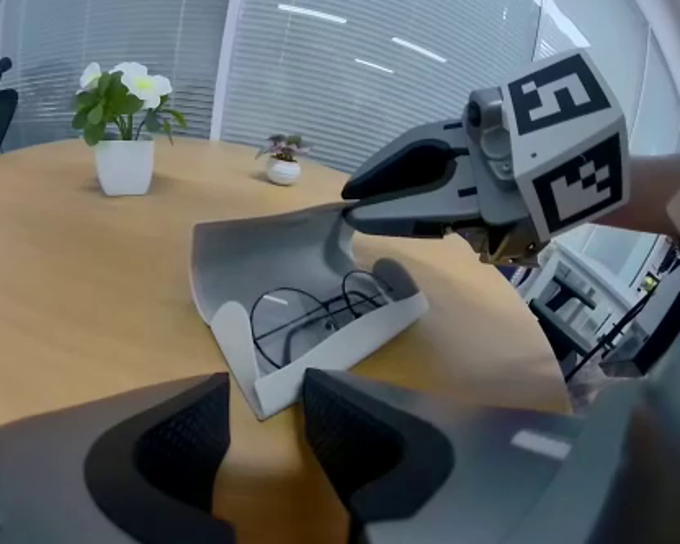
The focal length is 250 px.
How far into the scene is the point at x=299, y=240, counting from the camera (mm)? About 188 millimetres.
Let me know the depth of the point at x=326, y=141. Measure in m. About 0.780 metres.
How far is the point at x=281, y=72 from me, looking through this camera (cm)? About 62.0 centimetres.
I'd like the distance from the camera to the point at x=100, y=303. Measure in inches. About 4.1 inches.
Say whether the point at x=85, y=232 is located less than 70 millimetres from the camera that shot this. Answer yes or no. No.
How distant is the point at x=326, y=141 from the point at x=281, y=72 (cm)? About 26.7 centimetres.
